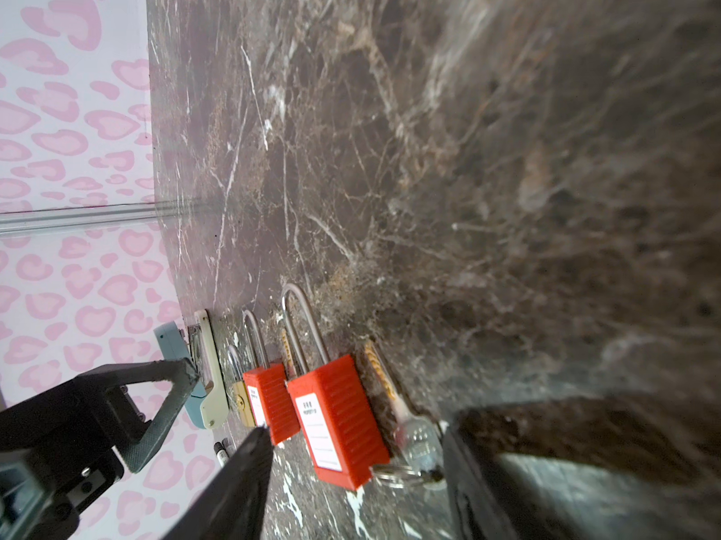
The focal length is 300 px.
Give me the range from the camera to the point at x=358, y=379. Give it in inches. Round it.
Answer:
5 in
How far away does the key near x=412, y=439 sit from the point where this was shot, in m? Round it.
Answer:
0.11 m
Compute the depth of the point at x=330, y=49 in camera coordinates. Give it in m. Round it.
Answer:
0.11 m
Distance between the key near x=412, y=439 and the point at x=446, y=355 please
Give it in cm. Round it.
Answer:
4 cm
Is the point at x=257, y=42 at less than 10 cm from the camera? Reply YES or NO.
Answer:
NO
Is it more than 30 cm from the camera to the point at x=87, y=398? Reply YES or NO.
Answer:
NO
